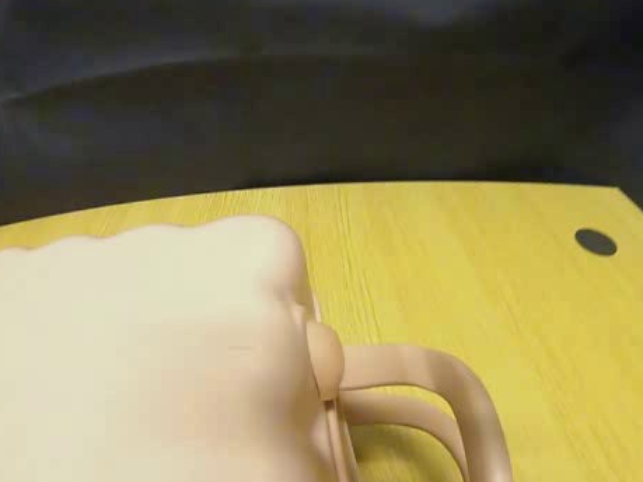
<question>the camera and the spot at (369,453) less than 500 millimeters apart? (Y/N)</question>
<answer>Y</answer>
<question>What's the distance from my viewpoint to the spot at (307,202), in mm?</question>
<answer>506 millimeters</answer>
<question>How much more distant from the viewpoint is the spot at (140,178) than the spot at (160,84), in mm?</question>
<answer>64 millimeters</answer>
